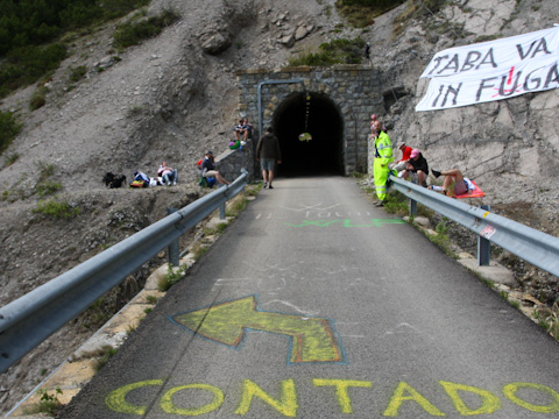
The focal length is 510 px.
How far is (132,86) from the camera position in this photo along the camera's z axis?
80.8ft

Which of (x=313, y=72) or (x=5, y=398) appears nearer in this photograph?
(x=5, y=398)

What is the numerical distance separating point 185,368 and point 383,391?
1354mm

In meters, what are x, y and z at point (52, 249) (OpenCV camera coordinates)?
(-5.02, 0.89, 11.08)

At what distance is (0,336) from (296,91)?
71.6 ft

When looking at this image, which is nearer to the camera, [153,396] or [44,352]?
[153,396]

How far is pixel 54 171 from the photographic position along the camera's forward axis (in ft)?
65.5

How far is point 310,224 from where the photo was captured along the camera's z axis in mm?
9792

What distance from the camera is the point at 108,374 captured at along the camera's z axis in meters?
3.53

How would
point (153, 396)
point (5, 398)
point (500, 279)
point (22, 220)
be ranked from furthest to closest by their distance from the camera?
point (22, 220) > point (5, 398) > point (500, 279) > point (153, 396)

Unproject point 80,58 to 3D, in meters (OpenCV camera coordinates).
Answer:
(-11.16, -8.46, 28.17)

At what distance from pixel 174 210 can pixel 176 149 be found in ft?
55.5

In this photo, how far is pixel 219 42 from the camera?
28.2 m

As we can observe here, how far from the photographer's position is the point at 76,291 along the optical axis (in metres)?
3.63

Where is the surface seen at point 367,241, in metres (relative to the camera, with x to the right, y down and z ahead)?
(1.35, 0.50, 8.09)

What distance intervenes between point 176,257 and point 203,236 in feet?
6.96

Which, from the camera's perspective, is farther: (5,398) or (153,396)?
(5,398)

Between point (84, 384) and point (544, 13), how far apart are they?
67.5 ft

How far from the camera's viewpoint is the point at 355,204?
12.6m

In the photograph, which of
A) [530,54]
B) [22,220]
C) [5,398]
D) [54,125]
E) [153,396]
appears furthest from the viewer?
[54,125]

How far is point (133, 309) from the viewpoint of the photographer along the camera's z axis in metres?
5.01

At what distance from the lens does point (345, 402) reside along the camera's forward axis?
3.17 meters

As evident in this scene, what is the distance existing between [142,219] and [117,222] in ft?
2.23
